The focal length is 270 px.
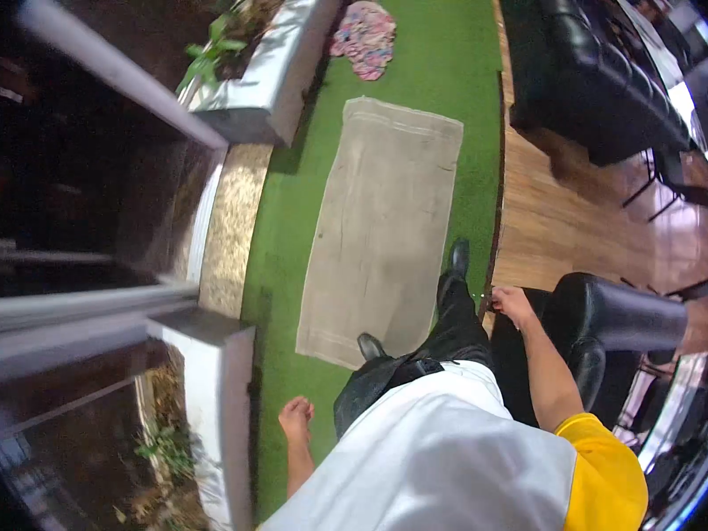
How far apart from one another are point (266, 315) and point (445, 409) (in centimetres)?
118.7

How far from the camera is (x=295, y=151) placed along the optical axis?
4.374 ft

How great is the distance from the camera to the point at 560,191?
121.8 centimetres

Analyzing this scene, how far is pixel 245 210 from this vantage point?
1334mm

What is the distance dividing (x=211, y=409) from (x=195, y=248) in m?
0.874

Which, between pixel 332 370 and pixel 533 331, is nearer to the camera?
pixel 533 331

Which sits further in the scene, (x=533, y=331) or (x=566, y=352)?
(x=566, y=352)

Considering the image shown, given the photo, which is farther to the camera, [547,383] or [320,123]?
[320,123]

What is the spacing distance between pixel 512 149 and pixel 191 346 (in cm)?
183.2

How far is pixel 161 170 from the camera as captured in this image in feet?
4.622

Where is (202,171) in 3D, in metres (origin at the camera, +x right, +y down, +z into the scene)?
(-0.916, -0.553, 1.388)

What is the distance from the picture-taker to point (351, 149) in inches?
51.82

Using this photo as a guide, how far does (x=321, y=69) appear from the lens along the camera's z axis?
1.278 metres

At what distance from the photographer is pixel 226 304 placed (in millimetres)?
1354

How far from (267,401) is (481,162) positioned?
67.63 inches

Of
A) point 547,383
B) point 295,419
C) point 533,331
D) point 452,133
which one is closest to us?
point 547,383

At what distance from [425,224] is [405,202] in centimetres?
14.7

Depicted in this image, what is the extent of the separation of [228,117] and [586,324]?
5.450 ft

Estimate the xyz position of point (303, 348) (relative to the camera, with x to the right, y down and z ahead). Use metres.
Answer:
(-0.257, 0.421, 1.327)

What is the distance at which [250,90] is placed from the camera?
2.986 ft

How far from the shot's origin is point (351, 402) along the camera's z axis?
50.6cm

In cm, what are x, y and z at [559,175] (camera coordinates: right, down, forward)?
(121.4, -52.6, 121.1)

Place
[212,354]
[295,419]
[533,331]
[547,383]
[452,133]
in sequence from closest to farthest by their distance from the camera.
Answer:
[547,383]
[533,331]
[295,419]
[212,354]
[452,133]
